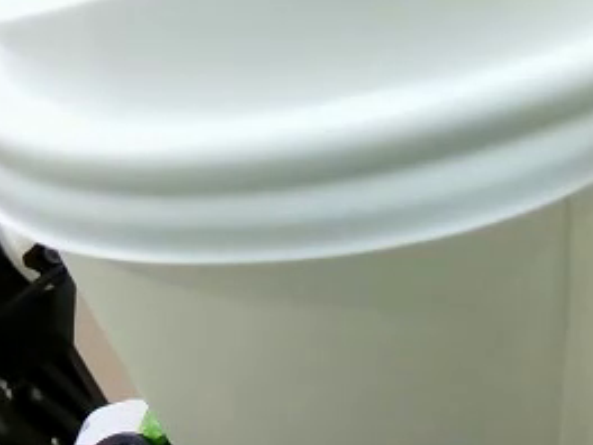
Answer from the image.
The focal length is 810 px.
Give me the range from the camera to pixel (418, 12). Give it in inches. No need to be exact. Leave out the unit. 2
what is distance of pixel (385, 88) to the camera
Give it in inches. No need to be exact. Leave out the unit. 2
